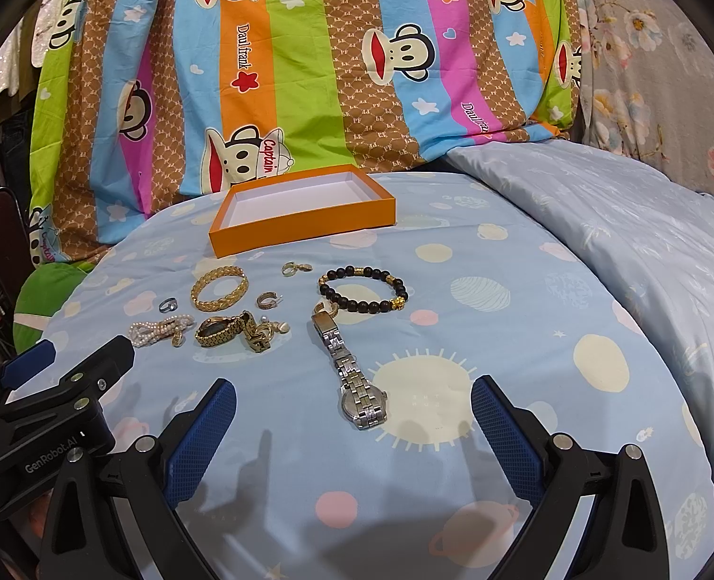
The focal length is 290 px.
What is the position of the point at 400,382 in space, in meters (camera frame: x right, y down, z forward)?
(0.025, 0.053, 0.162)

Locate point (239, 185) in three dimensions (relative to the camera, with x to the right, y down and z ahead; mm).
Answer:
(-195, -176, 439)

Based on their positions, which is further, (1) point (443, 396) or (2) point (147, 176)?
(2) point (147, 176)

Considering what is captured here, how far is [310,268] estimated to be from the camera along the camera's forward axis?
261mm

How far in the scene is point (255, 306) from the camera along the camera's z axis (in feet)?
0.744

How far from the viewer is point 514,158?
1.533 feet

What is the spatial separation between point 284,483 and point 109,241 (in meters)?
0.740

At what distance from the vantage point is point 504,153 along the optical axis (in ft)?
1.614

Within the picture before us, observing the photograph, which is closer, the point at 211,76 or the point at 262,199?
the point at 262,199

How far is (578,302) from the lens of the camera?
0.200 m

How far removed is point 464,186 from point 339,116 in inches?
13.11

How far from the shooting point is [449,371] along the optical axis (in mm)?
164

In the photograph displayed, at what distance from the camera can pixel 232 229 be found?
0.281m

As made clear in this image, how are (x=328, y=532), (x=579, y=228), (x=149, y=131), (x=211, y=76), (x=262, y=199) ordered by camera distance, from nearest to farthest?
1. (x=328, y=532)
2. (x=579, y=228)
3. (x=262, y=199)
4. (x=211, y=76)
5. (x=149, y=131)

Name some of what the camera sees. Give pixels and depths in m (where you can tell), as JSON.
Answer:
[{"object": "gold cuff bracelet", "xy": [220, 289]}, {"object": "pale blue duvet", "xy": [613, 219]}, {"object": "gold watch", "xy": [232, 335], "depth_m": 0.201}, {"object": "empty orange box", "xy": [305, 226], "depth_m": 0.302}, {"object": "silver watch", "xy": [355, 378], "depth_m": 0.161}, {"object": "pearl bracelet", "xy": [161, 331]}]

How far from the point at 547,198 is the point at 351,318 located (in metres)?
0.305

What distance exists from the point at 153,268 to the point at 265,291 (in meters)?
0.187

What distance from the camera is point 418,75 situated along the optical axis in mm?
588
